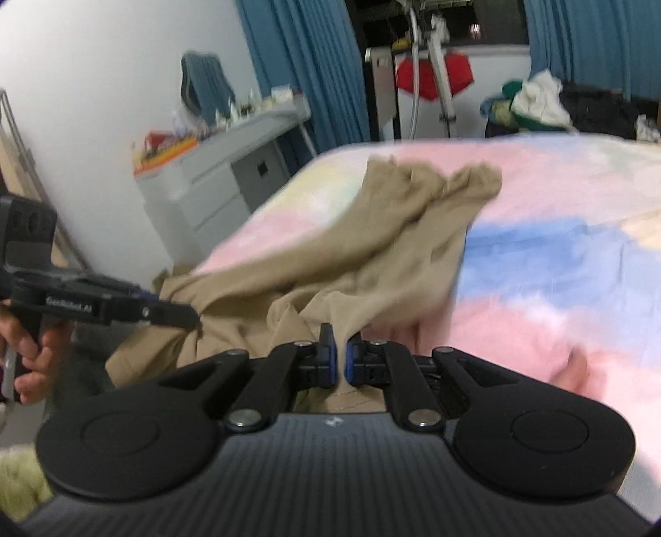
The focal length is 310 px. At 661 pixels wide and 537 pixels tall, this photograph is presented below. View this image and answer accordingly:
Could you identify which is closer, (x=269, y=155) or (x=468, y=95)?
(x=468, y=95)

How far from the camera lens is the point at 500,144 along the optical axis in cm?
61.8

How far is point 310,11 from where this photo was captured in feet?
5.108

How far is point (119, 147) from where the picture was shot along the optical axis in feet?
3.930

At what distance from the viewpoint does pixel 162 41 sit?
1.275 metres

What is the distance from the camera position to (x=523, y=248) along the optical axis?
373mm

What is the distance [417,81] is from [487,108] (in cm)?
45.0

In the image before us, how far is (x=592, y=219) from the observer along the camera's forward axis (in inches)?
14.06

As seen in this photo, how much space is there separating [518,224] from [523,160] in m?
0.233

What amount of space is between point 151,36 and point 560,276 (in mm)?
2105

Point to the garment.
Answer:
(372, 248)

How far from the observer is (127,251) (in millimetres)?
1323

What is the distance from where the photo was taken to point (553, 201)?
0.417 m

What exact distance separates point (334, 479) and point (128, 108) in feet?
5.899

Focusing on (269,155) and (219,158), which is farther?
(269,155)

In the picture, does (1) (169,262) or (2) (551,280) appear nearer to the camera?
(2) (551,280)

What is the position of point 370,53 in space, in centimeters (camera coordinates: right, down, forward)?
(13.5, -81.2, 101.5)

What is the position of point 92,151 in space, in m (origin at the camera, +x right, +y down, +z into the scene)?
(-1.177, -0.520, 1.068)
